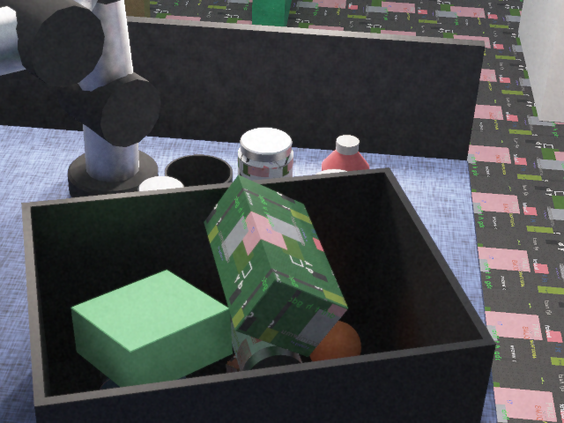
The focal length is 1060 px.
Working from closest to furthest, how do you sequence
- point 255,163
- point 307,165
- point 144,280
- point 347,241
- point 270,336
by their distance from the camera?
point 270,336
point 144,280
point 347,241
point 255,163
point 307,165

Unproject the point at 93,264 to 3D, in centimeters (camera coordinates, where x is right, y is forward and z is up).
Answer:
(-20.4, 114.6, -5.8)

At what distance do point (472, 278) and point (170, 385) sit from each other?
23.85 inches

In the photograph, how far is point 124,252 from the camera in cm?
114.6

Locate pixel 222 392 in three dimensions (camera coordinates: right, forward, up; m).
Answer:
(-0.050, 0.892, -0.153)

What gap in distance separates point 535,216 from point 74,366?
1758 mm

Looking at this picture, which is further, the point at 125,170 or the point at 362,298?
the point at 125,170

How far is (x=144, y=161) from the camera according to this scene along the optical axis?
4.978 feet

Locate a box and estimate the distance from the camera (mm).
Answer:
[273, 268], 975 mm

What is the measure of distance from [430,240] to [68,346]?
1.423 feet

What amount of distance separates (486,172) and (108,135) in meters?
1.68

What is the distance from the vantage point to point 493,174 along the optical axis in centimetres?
287.5

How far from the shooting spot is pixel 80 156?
59.94 inches

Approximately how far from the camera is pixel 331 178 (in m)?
1.16

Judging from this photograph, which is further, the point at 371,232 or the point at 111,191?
the point at 111,191

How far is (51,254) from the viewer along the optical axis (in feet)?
3.69

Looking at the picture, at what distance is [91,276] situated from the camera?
1.15 metres

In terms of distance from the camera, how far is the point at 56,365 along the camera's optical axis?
1.21m
